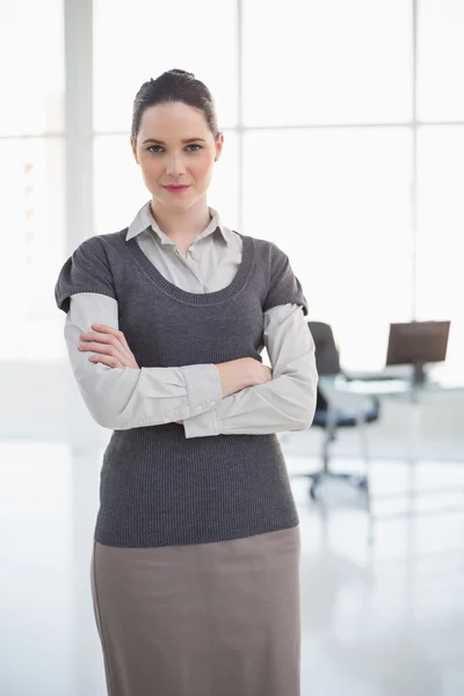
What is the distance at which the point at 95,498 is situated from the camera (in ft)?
18.3

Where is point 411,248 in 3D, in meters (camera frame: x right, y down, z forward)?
(1.50, -0.83, 7.21)

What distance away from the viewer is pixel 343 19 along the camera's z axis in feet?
23.3

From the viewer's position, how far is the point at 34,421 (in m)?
7.88

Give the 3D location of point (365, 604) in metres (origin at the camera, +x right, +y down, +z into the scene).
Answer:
(0.58, 1.10, 3.70)

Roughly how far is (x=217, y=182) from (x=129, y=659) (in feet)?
20.3

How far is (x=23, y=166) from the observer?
7840mm

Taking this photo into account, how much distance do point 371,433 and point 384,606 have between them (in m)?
3.63

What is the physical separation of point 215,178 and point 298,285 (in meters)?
5.76

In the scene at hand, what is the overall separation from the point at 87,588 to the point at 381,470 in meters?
3.21

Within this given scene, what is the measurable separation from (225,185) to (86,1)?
1881 millimetres

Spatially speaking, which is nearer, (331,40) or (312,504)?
(312,504)

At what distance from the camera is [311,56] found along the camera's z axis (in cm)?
721

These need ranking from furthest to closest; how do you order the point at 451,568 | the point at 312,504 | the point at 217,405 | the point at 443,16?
1. the point at 443,16
2. the point at 312,504
3. the point at 451,568
4. the point at 217,405

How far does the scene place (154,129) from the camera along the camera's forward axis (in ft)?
5.44

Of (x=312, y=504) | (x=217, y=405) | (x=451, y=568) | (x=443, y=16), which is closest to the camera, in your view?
(x=217, y=405)

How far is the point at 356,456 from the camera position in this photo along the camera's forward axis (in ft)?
23.1

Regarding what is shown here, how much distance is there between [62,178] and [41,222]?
0.54 m

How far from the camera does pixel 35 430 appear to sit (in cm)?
786

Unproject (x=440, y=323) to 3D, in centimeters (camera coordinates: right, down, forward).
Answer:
(124, -15, 514)

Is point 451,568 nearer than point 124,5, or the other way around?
point 451,568

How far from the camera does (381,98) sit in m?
7.19

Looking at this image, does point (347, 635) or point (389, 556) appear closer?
point (347, 635)
